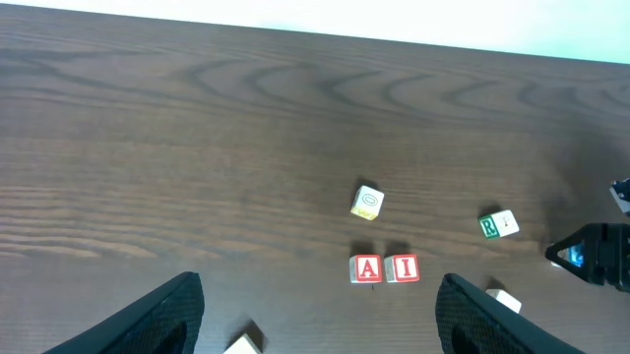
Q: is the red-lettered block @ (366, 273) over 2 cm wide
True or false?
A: true
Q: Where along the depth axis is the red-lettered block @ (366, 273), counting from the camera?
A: 36.3 cm
